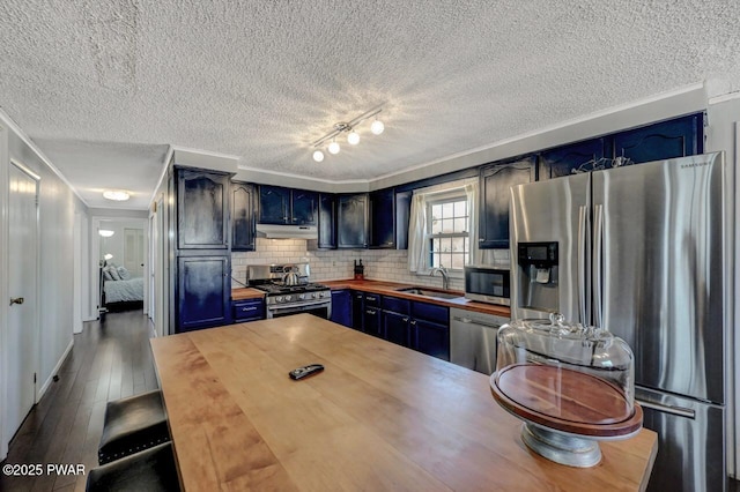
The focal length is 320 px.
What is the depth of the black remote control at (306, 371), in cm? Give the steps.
Opposite edges: (289, 377), (324, 366)
Physical span parallel to the image plane ≈ 15.6 cm
Span in pixels = sqrt((324 - 289)^2 + (377 - 366)^2) = 37 px
Distance = focal length * physical span / span in pixels = 320 * 15.6 / 37 = 134.9 cm
